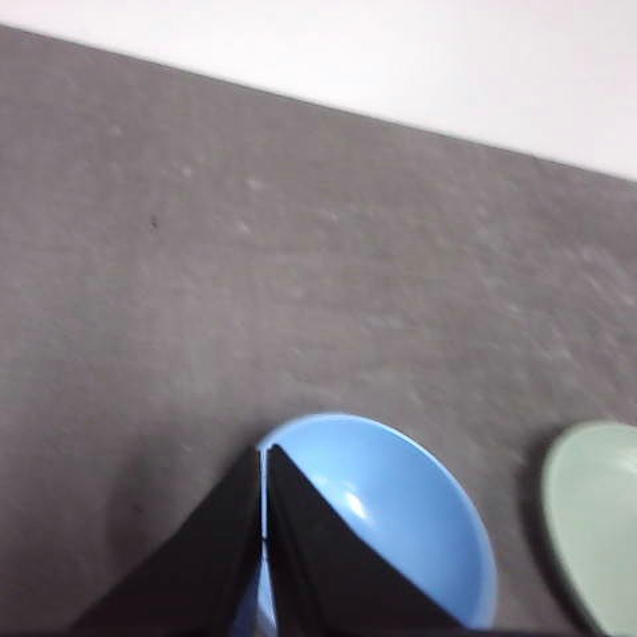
Please say distance from gripper finger tip until the blue bowl located at [401, 519]. I need it in cm.

I'd put it at 25.7 centimetres.

You're trying to reach the green plate located at [620, 524]. Move left or right?

Right, I think.

I'd like the distance from the camera to the green plate located at [620, 524]. I need it in cm.

Maybe 41.7 centimetres.

